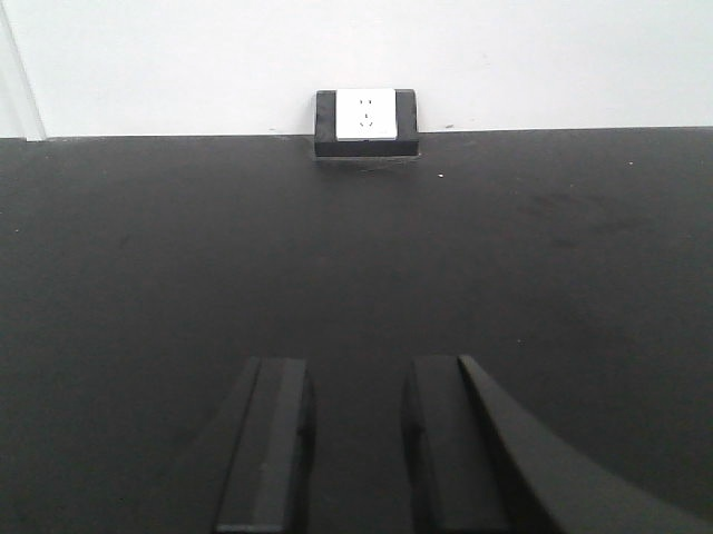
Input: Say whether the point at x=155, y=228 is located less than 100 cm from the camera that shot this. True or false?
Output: True.
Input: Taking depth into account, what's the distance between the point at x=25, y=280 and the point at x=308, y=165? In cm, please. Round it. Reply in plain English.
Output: The vector from the point at x=25, y=280 to the point at x=308, y=165 has a length of 37 cm.
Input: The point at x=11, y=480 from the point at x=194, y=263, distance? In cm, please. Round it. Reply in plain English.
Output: As the crow flies, the point at x=11, y=480 to the point at x=194, y=263 is 25 cm.
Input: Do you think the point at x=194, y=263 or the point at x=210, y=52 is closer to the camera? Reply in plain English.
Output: Between the point at x=194, y=263 and the point at x=210, y=52, the one closer to the camera is the point at x=194, y=263.
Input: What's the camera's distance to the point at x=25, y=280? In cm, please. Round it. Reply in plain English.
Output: The distance between the lens and the point at x=25, y=280 is 55 cm.
